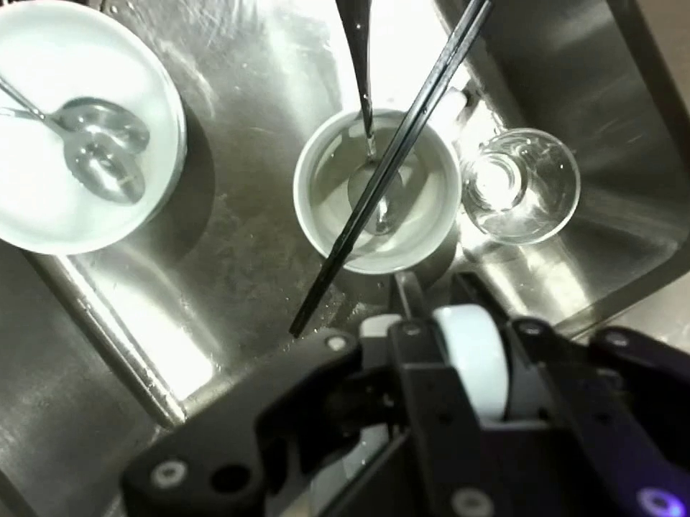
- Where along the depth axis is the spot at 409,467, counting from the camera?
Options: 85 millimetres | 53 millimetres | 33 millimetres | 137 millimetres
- 85 millimetres
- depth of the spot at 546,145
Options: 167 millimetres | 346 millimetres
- 346 millimetres
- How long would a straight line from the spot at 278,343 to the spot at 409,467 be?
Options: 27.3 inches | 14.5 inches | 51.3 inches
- 14.5 inches
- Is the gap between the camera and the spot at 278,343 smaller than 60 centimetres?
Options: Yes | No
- Yes
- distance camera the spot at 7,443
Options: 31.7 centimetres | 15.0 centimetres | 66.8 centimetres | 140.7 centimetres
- 31.7 centimetres
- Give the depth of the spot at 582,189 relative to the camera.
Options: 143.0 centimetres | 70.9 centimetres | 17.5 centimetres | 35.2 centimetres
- 35.2 centimetres
